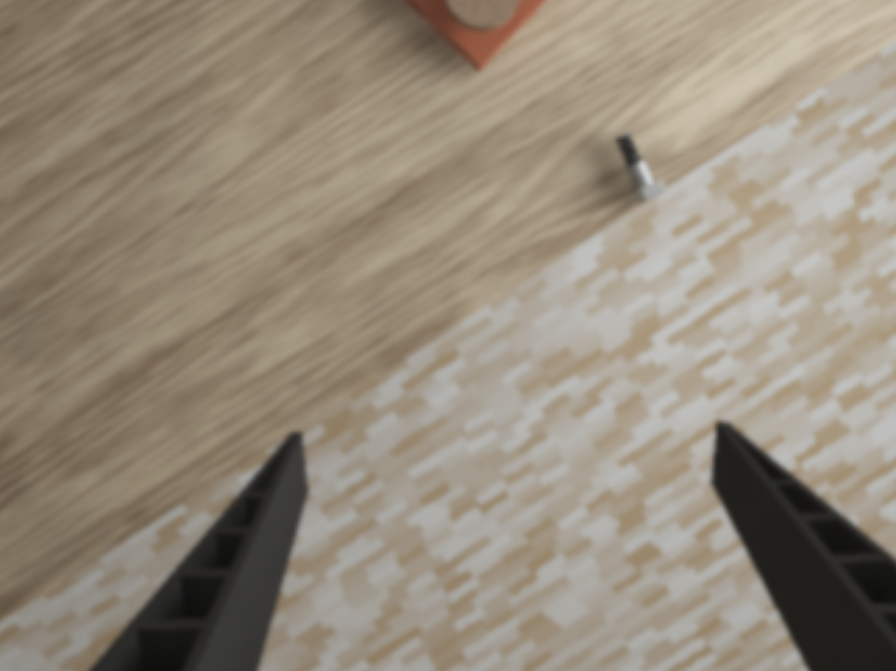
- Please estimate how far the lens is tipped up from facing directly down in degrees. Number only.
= 8
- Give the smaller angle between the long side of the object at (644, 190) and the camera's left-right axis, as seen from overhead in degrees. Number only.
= 64
